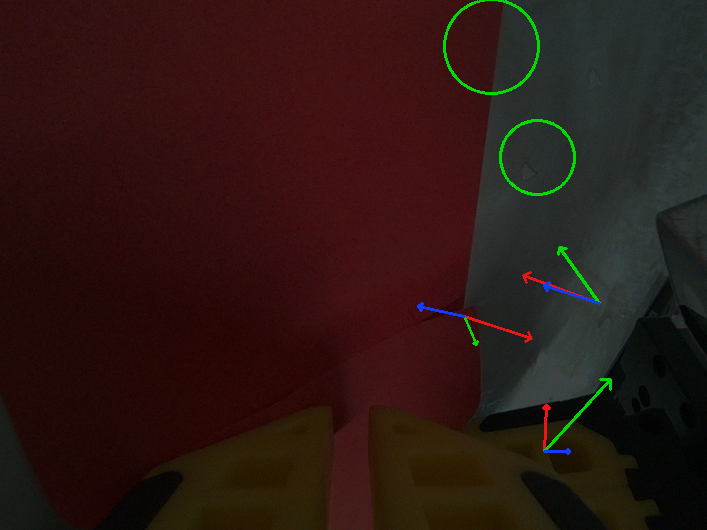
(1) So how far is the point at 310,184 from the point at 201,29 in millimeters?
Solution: 29 millimeters.
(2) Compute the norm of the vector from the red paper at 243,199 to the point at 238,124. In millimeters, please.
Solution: 11 millimeters.
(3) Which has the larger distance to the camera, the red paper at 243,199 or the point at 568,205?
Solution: The point at 568,205.
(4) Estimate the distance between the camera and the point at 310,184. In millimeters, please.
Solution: 76 millimeters.
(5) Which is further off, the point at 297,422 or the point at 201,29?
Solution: The point at 297,422.
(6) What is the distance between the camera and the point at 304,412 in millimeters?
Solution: 86 millimeters.
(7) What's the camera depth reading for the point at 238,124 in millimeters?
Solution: 63 millimeters.
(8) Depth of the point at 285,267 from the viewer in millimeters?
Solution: 77 millimeters.
